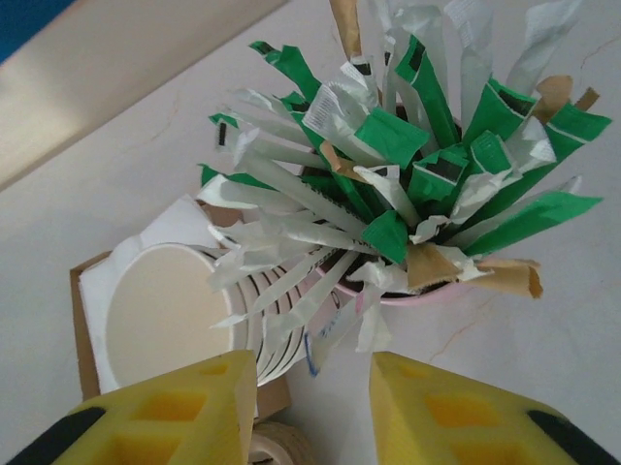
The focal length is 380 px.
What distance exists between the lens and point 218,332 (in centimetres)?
17.8

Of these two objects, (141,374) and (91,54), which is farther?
(91,54)

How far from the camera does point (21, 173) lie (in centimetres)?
60.2

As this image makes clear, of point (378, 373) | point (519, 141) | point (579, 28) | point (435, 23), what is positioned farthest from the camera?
point (579, 28)

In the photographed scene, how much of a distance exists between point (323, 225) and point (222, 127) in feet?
0.220

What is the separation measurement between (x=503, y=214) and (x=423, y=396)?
0.258 feet

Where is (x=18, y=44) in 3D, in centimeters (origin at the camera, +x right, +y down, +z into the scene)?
(-31.6, -20.6, 41.2)

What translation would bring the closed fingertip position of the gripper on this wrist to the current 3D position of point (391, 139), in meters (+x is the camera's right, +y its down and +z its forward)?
(0.026, -0.064, 0.030)

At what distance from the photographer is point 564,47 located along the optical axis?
308 millimetres

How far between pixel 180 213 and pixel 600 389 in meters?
0.366

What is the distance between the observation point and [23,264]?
56.3cm

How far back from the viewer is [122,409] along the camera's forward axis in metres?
0.064

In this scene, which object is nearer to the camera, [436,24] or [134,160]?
[436,24]

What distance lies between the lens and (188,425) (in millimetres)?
60

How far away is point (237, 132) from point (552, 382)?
281 mm

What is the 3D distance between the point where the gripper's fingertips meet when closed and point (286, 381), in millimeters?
289

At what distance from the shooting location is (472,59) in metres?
0.127

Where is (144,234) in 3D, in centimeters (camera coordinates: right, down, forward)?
(-17.3, 0.3, 40.0)

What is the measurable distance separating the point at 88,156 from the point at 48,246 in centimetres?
14.4

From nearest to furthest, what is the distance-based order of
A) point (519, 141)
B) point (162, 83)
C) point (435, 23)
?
point (519, 141), point (435, 23), point (162, 83)

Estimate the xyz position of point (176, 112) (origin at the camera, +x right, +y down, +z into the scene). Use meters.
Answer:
(-0.167, -0.151, 0.479)

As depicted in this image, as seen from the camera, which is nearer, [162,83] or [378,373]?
[378,373]

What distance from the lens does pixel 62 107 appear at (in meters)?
0.509

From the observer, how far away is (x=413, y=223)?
135 mm

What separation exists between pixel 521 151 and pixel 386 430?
0.272ft

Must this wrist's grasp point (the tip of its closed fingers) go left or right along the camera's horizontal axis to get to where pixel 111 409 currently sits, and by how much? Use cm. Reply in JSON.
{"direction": "left", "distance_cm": 3.5}

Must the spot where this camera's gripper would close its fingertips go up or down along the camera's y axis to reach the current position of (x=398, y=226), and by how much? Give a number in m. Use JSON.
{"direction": "up", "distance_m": 0.036}
